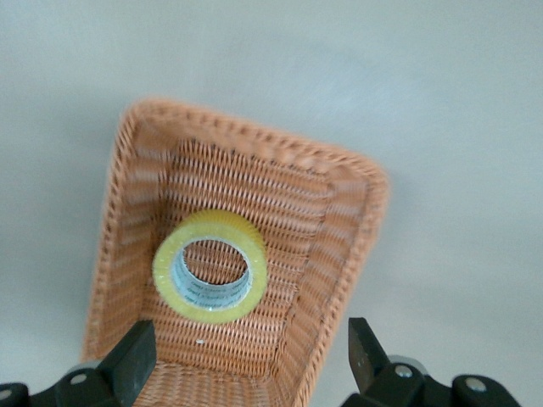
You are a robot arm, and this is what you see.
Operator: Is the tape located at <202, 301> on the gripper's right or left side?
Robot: left
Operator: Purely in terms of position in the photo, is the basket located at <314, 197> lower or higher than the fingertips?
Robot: higher
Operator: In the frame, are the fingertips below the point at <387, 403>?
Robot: no
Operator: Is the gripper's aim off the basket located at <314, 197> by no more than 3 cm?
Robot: no
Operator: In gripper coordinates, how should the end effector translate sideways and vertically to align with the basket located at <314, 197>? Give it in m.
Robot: right 0.054 m and up 0.047 m
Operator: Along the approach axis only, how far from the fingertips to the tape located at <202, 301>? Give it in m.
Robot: 0.169 m
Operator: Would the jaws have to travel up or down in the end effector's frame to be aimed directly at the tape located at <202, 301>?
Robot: down
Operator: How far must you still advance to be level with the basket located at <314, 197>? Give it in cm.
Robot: 17.9 cm
